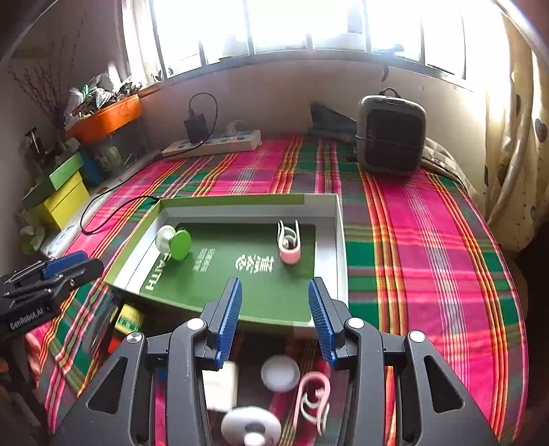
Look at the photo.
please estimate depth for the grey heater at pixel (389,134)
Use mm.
Looks like 265 mm.
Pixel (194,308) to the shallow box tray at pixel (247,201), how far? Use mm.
Looks like 144 mm.
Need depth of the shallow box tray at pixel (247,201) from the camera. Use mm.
Looks like 250 mm.
